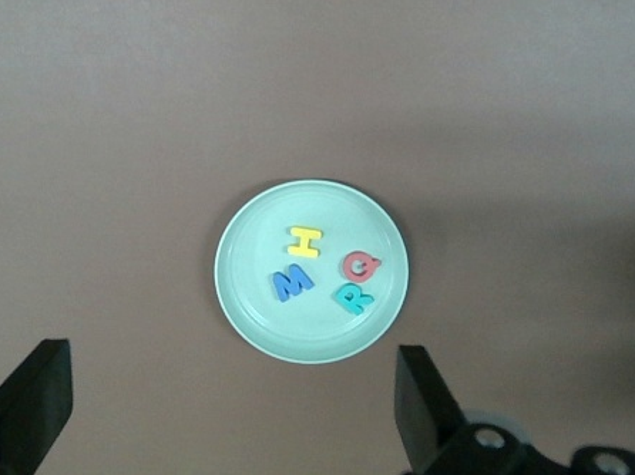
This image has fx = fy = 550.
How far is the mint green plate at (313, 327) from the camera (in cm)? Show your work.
Physical size ≈ 19.8 cm
Edges: (215, 272), (407, 272)
Apparent size = 407 - 215 = 192 px
Distance = focal length · physical size / apparent size = 550 · 19.8 / 192 = 56.7 cm
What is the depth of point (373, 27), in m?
0.551
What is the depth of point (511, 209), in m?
0.580
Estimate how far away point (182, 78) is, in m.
0.561
